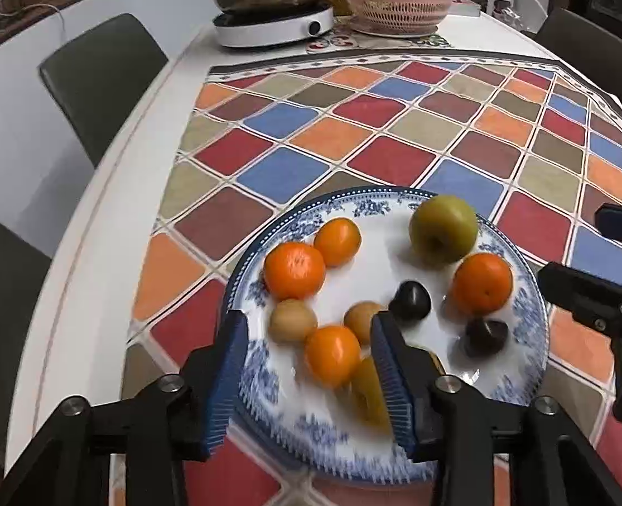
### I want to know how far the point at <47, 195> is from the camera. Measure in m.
The depth is 0.760 meters.

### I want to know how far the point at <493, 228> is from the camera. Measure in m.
The depth is 0.238 meters.

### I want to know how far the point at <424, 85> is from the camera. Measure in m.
The depth is 0.417 meters.

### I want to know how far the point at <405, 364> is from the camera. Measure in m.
The depth is 0.092 meters.

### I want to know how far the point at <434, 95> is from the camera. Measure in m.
The depth is 0.397 meters.

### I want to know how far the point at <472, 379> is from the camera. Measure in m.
The depth is 0.182 meters.

